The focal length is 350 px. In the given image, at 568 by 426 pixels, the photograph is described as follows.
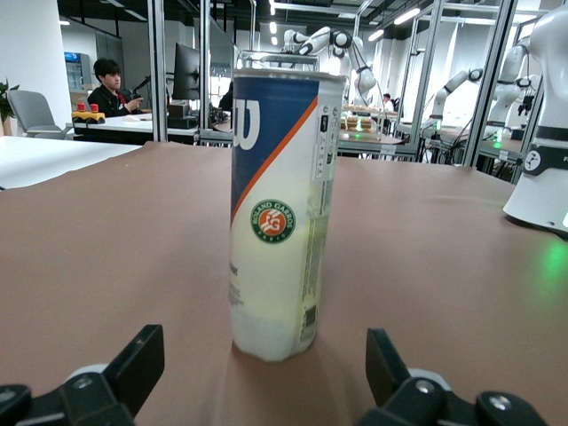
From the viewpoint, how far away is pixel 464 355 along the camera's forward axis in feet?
0.960

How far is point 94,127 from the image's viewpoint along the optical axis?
5.881ft

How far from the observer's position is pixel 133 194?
0.662 metres

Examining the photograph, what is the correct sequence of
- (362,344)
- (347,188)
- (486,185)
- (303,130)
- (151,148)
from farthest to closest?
(151,148), (486,185), (347,188), (362,344), (303,130)

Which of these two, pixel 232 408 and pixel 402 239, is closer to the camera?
pixel 232 408

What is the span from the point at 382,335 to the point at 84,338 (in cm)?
25.2

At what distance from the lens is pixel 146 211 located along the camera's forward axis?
57.5 cm

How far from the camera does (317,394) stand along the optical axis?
242 millimetres

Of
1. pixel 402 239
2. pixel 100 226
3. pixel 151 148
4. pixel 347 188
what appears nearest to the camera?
pixel 100 226

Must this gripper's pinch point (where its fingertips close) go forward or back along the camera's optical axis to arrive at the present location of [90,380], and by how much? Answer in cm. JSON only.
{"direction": "back", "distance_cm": 6.0}

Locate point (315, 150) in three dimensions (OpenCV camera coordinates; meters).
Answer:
(0.018, -0.041, 0.211)

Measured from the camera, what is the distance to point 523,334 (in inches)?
12.89

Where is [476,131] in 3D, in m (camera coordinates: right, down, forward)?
(0.691, -0.310, 1.247)

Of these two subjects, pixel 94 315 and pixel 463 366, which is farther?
pixel 94 315

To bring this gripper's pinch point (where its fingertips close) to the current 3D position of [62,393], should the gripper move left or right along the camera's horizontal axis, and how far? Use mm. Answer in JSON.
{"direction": "left", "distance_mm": 55}

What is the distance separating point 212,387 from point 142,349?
134 mm

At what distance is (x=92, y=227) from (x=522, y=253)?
64.5 cm

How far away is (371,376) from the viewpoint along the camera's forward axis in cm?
13.9

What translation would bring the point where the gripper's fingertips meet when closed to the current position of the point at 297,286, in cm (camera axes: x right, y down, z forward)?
(1.8, -1.4, 7.7)

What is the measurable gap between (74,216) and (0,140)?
0.954m

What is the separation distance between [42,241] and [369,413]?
49.2cm

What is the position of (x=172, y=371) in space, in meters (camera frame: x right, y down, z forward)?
(-0.085, 0.115, 0.253)

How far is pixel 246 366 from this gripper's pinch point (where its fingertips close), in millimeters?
113

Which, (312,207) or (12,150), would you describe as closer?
(312,207)

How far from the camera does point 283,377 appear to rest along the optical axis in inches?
10.05

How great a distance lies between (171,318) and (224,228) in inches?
9.15

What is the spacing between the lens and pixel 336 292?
0.377 m
